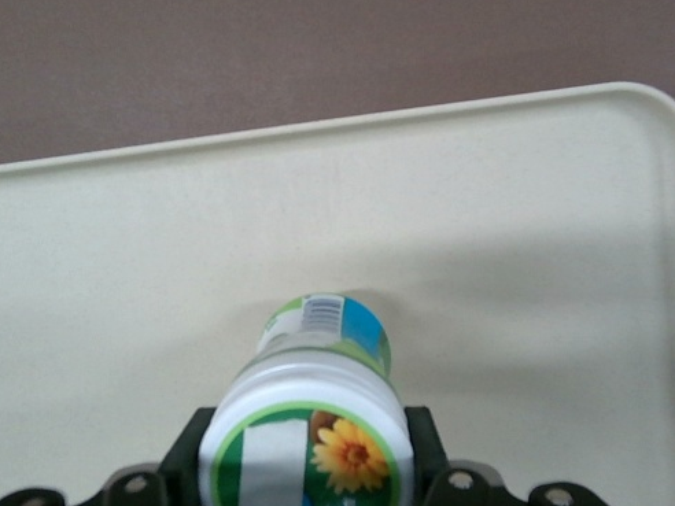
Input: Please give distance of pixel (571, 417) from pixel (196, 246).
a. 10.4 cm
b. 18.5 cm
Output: b.
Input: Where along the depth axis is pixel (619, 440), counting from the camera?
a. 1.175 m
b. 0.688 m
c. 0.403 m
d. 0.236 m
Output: d.
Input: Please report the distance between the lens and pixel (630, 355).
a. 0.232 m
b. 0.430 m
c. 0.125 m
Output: a.
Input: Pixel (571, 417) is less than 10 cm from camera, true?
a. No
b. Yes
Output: a.
